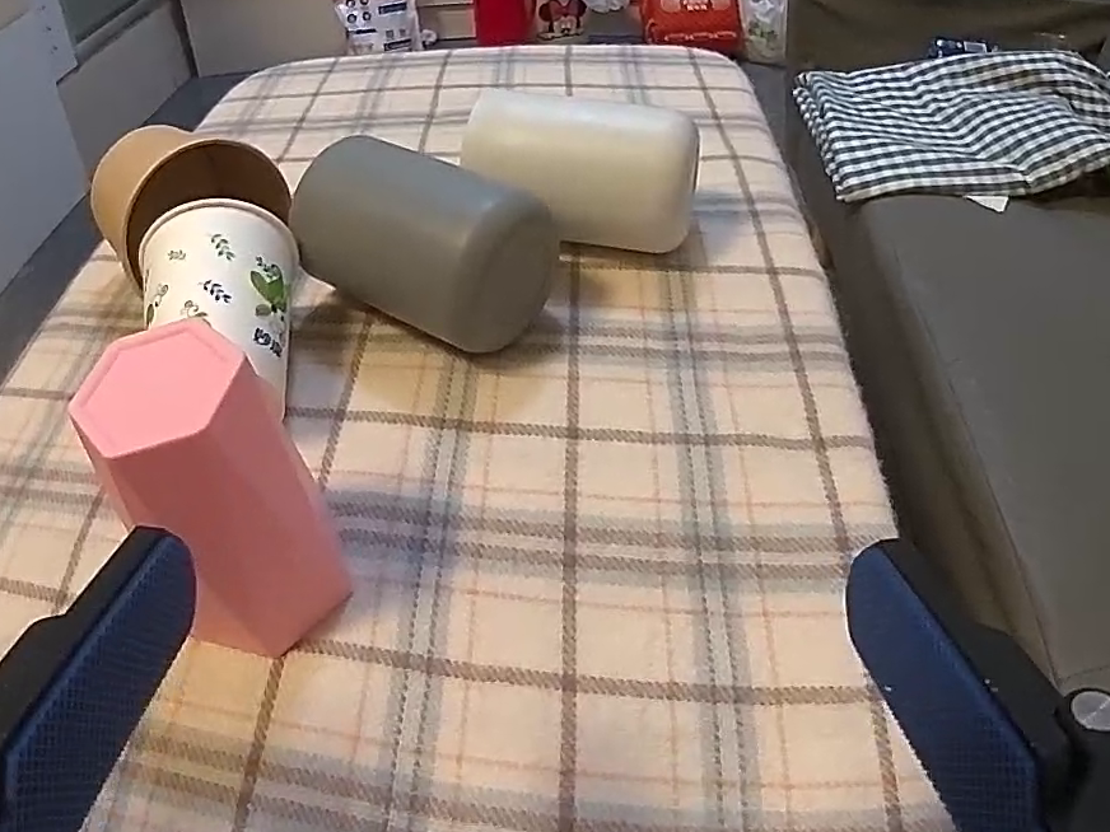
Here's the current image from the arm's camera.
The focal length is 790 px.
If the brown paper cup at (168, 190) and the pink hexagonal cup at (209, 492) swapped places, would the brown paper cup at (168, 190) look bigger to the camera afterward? Yes.
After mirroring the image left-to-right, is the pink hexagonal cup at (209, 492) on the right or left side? Right.
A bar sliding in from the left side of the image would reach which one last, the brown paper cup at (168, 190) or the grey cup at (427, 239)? The grey cup.
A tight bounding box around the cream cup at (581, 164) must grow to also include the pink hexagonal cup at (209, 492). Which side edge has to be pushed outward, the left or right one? Left.
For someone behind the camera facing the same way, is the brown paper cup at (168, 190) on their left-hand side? Yes.
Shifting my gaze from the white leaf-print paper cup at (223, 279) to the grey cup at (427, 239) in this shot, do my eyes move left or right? Right.
